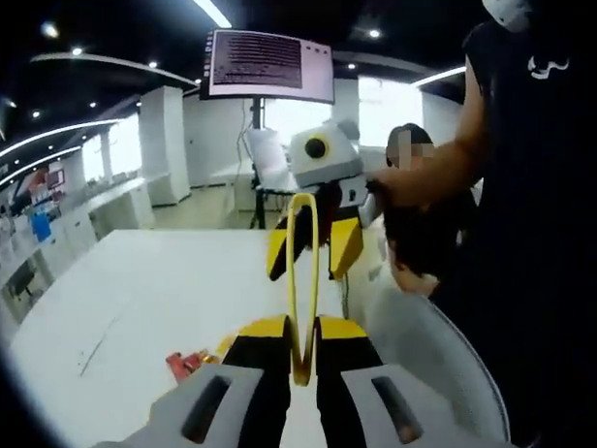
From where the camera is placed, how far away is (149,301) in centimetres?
42.0

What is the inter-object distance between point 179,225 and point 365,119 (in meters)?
4.220

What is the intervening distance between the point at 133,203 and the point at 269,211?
209.3cm

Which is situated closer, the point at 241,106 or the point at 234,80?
the point at 234,80

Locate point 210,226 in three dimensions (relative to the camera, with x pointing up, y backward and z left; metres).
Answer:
(-0.030, -2.679, 1.221)

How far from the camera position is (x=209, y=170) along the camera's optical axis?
4487 mm

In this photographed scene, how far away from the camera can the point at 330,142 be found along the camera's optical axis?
203 millimetres

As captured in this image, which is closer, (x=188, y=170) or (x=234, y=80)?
(x=234, y=80)

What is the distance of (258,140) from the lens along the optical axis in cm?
84.3

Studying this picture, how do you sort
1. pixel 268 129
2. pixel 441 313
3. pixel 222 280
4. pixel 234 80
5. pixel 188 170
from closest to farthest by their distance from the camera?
pixel 441 313, pixel 222 280, pixel 234 80, pixel 268 129, pixel 188 170

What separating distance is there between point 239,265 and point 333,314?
31.6 cm

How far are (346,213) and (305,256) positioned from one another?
18.64 inches

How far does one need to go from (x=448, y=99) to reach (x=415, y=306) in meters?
5.801

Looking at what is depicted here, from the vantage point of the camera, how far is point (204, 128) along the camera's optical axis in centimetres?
410.0

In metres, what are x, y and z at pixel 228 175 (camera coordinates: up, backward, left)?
(0.546, -2.152, 0.782)

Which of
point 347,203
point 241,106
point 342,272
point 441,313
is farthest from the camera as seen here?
point 241,106

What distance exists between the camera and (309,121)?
401.2 cm

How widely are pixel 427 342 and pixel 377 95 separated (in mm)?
4946

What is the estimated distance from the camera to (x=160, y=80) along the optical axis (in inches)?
102.46

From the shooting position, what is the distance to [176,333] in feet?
1.130

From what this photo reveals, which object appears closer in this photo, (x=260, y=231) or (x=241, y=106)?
(x=260, y=231)

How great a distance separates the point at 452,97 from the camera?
329.1 centimetres

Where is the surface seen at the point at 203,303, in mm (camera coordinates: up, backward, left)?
(-192, -438, 235)
